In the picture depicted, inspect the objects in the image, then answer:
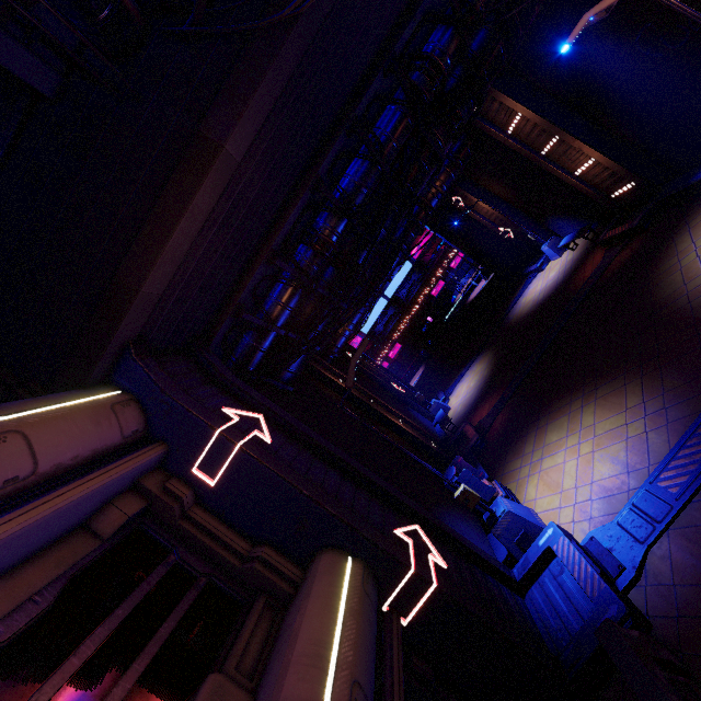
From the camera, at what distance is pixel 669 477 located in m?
6.35

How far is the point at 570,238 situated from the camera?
59.0 ft

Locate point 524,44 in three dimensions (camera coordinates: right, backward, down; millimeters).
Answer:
(5851, -11812, -10317)

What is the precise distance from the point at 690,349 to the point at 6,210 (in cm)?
1367

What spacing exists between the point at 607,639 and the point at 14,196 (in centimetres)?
1131

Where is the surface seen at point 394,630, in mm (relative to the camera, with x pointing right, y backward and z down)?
(664, -5246, 4189)

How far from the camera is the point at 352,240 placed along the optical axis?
32.7 feet

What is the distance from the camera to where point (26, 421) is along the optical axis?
13.8 ft

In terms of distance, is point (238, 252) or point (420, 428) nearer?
point (238, 252)

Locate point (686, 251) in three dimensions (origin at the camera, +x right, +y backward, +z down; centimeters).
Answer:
(963, -1005, -284)

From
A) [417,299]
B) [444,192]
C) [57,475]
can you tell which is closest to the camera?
[57,475]

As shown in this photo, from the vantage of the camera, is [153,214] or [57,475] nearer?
[57,475]

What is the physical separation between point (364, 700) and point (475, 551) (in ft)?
15.6

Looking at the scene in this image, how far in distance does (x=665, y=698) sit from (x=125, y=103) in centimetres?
1061

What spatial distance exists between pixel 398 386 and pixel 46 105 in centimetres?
2226

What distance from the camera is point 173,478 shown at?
226 inches

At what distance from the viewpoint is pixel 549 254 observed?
2067 centimetres

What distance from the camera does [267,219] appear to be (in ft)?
25.1

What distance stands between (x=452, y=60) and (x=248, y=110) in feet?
21.6

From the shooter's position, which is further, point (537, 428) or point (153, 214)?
point (537, 428)

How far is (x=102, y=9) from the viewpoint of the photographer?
15.6ft

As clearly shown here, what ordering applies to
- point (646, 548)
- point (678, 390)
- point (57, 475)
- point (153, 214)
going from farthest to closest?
point (678, 390) → point (646, 548) → point (153, 214) → point (57, 475)

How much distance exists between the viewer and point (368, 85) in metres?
7.69
